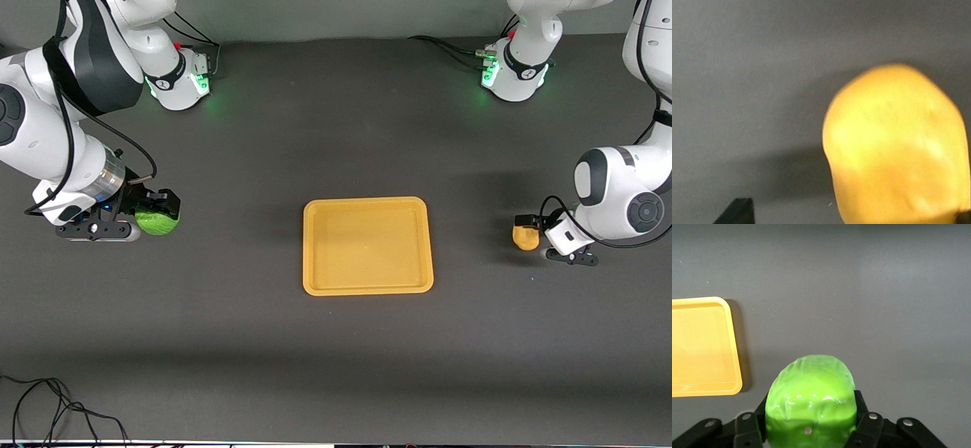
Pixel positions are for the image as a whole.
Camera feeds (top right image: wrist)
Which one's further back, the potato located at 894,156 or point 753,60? point 753,60
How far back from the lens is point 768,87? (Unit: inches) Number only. 6.8
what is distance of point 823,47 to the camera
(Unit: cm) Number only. 16.3
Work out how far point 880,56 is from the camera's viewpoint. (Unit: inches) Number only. 6.5
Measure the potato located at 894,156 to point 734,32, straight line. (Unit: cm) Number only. 8.4
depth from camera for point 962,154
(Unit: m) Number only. 0.139
